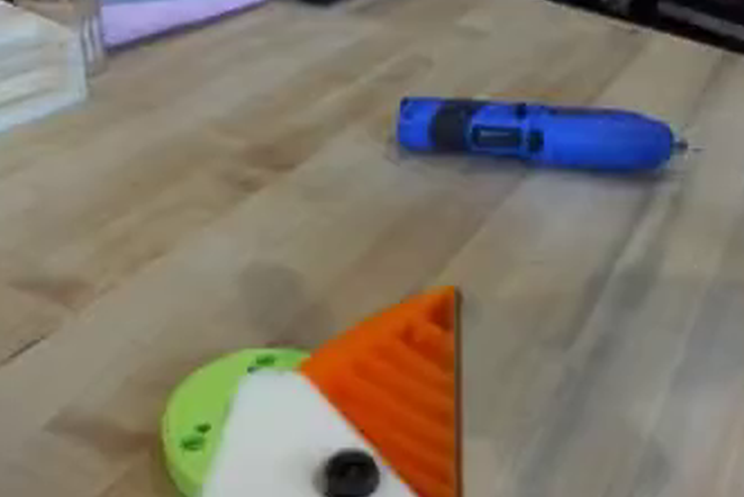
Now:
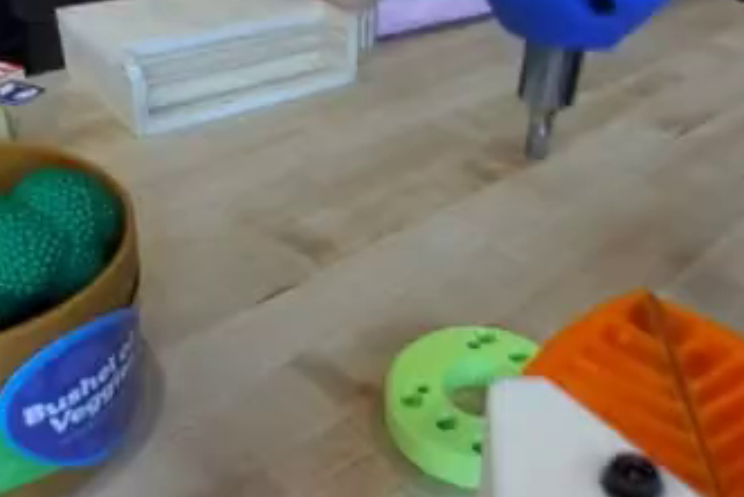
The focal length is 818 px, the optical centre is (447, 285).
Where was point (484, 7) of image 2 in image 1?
[223, 6]
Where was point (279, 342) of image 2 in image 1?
[33, 405]
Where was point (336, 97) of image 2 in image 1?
[66, 119]
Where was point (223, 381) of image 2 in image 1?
out of view
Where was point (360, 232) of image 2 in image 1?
[114, 265]
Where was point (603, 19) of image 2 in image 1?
moved
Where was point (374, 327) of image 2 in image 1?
[142, 368]
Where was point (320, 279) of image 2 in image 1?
[73, 325]
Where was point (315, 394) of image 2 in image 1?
[83, 456]
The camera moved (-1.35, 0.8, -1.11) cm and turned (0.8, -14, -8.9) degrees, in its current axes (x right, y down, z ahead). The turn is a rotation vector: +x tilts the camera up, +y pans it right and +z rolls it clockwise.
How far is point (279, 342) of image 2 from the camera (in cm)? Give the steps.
Match in image 1: (33, 405)
Lens distortion: small
Without the rotation = (33, 405) rotated by (-0.8, 14, 8.9) degrees = (247, 360)
Parallax in x = 247 - 279 = -32 px
Pixels from centre = 247 - 447 = -200 px
Depth = (focal length × move right - pixels from centre × move ahead) / parallax = (818 × (-1.35) - (-200) × (-1.11)) / (-32) = (-1104.3 - 222) / (-32) = -1326.3 / (-32) = 41.4 cm
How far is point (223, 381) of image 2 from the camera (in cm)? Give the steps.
Match in image 1: out of view, so can't triangulate
Depth by eye ≈ 38.5 cm
